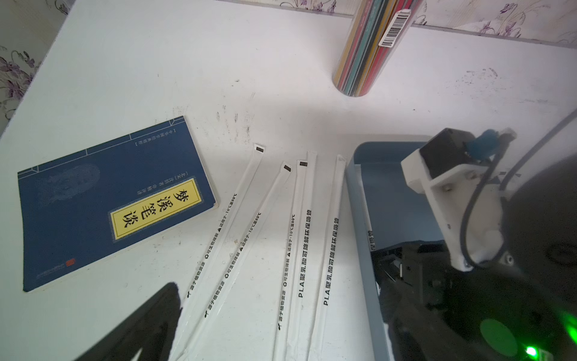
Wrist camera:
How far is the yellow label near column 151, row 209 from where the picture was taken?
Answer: 224 millimeters.
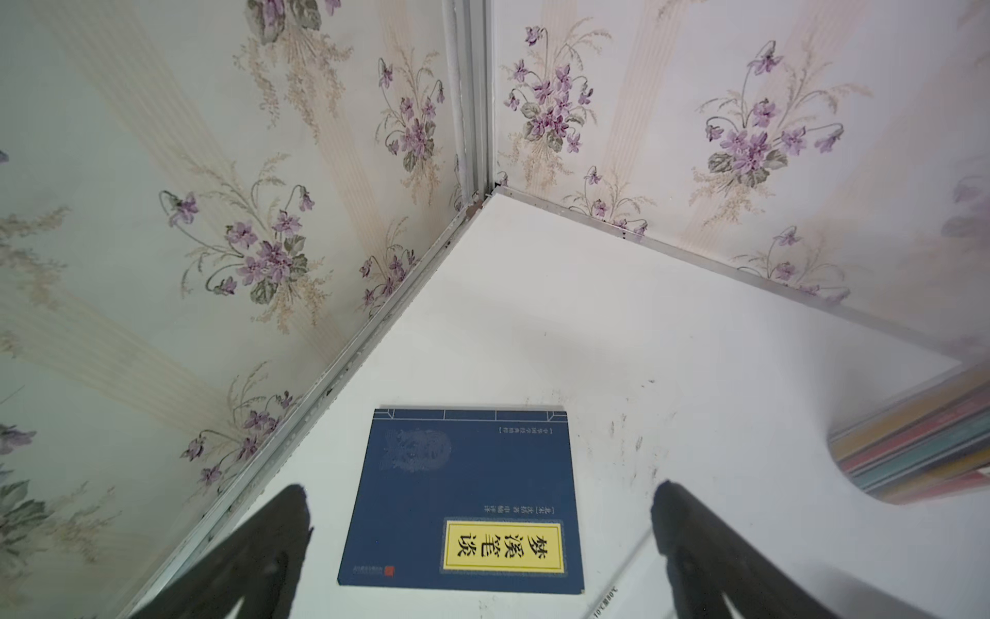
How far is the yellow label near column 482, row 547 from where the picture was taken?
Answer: 266 millimeters.
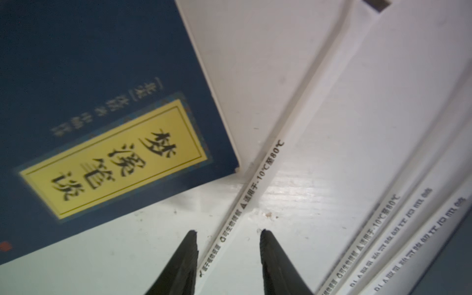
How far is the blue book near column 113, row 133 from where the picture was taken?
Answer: 78 millimeters.
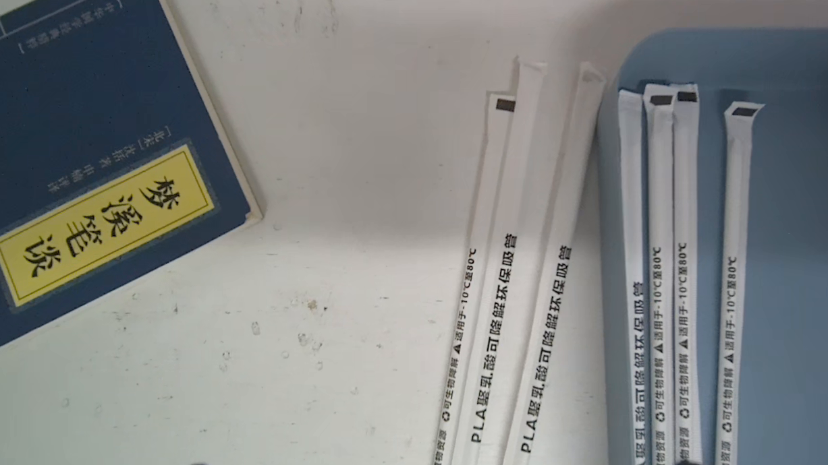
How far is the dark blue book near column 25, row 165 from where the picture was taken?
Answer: 200 millimeters.
